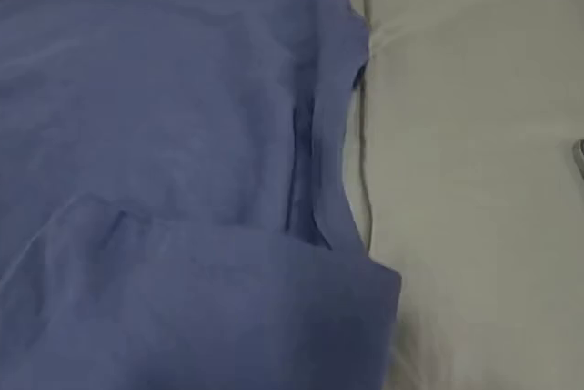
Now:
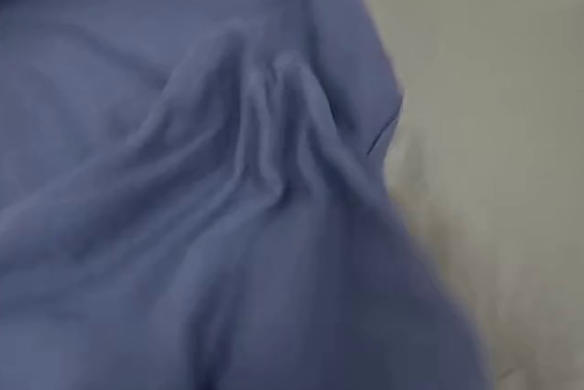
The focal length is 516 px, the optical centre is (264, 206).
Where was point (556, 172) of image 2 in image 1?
[515, 279]
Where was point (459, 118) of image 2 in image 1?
[440, 226]
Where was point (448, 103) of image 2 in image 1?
[432, 212]
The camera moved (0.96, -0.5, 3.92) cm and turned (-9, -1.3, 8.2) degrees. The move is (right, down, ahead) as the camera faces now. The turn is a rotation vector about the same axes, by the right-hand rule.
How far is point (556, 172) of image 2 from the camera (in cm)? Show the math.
Same point in image 1: (515, 279)
Lens distortion: too large to triangulate
Depth by eye ~ 18.0 cm
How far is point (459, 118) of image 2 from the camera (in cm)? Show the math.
Same point in image 1: (440, 226)
Lens distortion: too large to triangulate
Depth by eye ~ 19.9 cm
